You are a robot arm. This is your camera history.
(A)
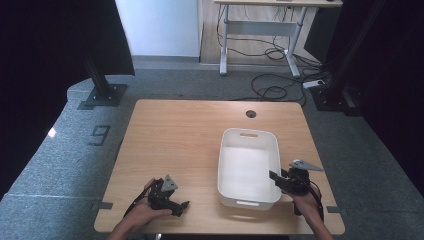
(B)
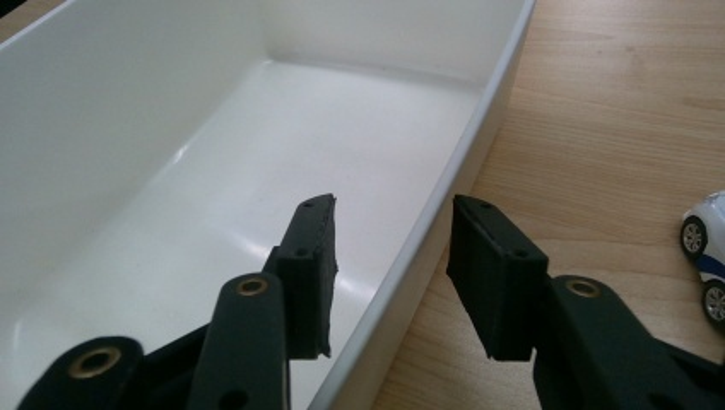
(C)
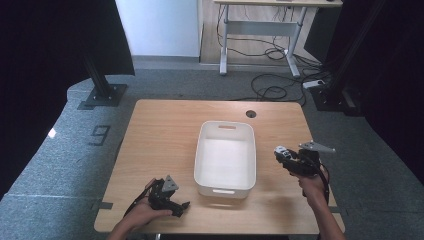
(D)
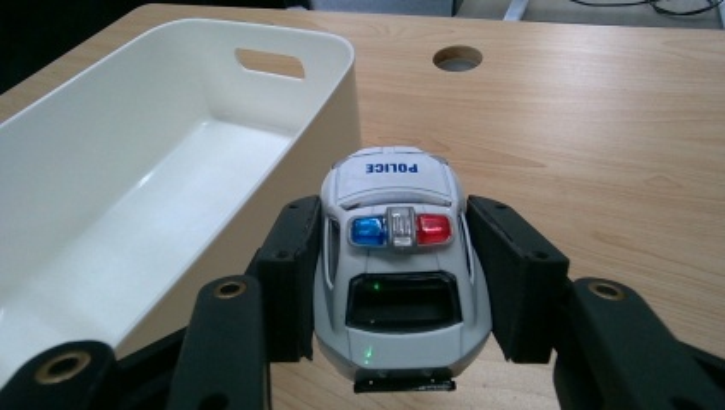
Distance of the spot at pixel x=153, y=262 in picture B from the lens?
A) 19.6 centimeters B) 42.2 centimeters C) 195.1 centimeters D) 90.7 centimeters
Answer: A
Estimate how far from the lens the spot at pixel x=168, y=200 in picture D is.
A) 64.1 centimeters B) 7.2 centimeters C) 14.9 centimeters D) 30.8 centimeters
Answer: D
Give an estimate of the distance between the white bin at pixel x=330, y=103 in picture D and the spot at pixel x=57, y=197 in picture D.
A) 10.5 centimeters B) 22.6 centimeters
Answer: B
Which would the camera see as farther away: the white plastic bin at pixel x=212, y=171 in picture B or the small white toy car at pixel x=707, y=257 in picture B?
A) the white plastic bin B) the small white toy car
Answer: A
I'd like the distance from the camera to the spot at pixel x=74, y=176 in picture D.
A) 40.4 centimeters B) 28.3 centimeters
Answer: B
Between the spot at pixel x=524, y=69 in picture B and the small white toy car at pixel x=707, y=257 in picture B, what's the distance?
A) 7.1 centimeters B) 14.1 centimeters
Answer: B
